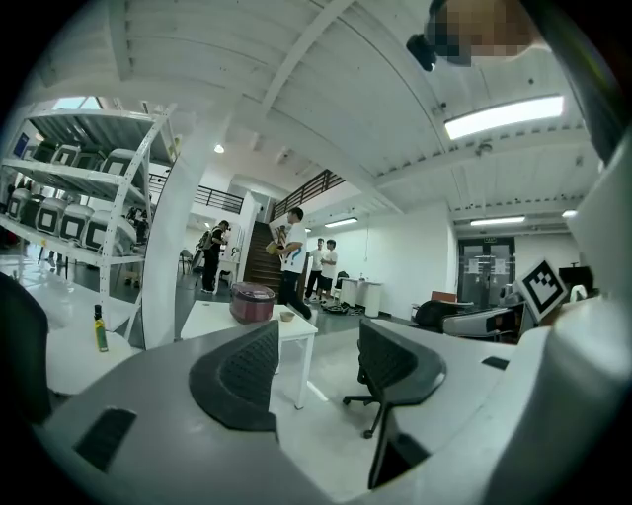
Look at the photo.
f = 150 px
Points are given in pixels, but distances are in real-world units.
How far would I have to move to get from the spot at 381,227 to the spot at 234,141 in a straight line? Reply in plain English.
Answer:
Between the spot at 381,227 and the spot at 234,141, the distance is 782.6 cm.
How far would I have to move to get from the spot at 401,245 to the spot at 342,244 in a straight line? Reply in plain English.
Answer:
Between the spot at 401,245 and the spot at 342,244, the distance is 188.4 cm.
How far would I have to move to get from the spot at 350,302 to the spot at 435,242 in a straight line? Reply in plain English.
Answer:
Between the spot at 350,302 and the spot at 435,242, the distance is 233.2 cm.
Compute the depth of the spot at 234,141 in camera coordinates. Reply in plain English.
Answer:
In camera coordinates, the spot at 234,141 has a depth of 575.7 cm.
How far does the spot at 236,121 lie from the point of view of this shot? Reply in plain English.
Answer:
The distance between the lens and the spot at 236,121 is 123.2 cm.
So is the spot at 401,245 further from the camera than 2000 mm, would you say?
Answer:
Yes.
